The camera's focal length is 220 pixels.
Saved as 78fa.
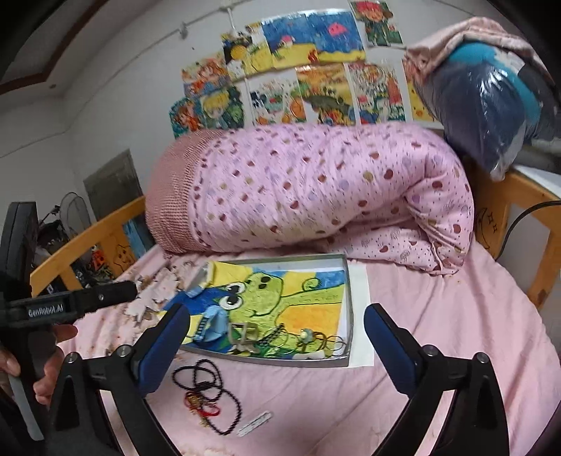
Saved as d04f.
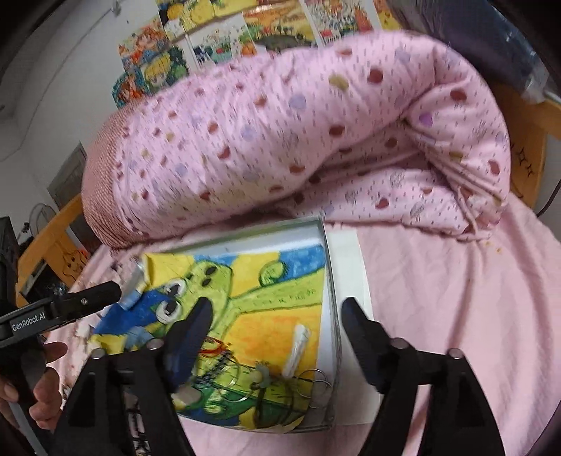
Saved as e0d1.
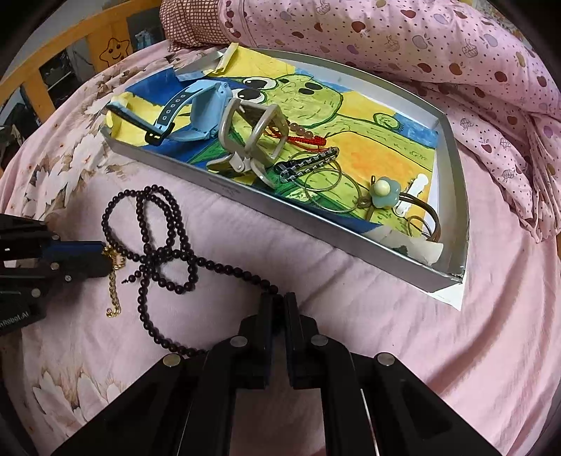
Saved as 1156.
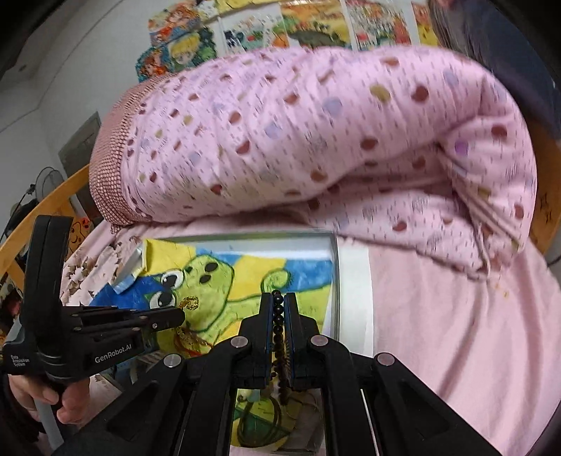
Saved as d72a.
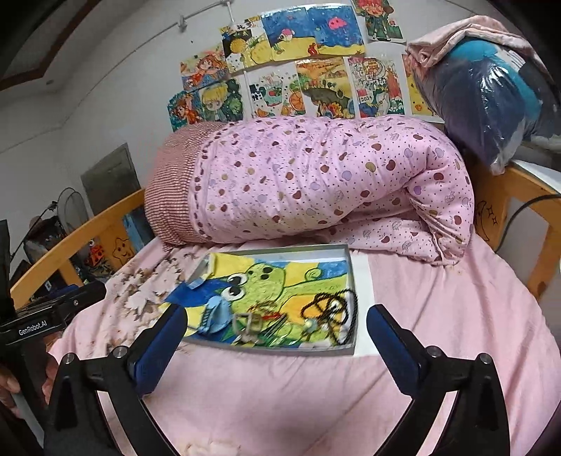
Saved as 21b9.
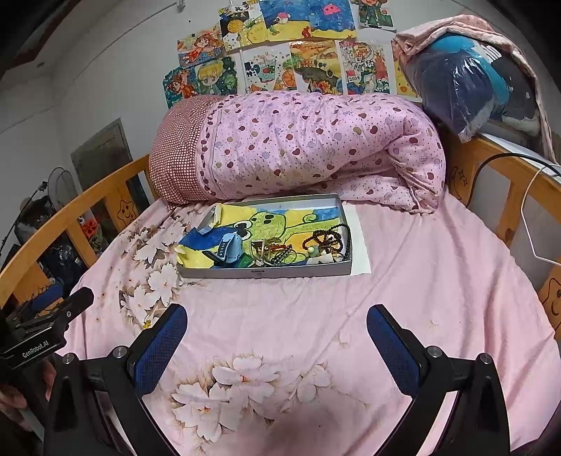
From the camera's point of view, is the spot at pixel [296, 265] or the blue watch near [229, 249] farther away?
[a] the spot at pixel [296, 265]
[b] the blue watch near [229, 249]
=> [b] the blue watch near [229, 249]
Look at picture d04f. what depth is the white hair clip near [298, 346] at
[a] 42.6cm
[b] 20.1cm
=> [b] 20.1cm
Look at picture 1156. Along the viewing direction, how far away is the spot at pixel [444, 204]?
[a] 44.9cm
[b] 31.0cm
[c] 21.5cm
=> [c] 21.5cm
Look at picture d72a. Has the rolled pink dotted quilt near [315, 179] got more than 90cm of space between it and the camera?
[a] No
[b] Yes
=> [a] No
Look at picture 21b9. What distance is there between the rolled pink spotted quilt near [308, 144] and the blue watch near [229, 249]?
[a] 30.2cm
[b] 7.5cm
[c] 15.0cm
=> [a] 30.2cm
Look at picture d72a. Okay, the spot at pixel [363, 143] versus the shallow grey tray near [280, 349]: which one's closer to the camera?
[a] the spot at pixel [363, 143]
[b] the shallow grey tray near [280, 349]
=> [b] the shallow grey tray near [280, 349]
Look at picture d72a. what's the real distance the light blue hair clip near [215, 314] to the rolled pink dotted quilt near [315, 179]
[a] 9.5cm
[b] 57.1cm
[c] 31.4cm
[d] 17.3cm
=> [c] 31.4cm
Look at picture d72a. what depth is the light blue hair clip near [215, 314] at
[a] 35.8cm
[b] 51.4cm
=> [a] 35.8cm
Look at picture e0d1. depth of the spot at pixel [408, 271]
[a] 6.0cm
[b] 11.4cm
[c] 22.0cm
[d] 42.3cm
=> [b] 11.4cm
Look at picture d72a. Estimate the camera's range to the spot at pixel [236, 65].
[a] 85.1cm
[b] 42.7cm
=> [a] 85.1cm
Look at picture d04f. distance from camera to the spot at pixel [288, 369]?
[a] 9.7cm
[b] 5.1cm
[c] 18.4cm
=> [c] 18.4cm
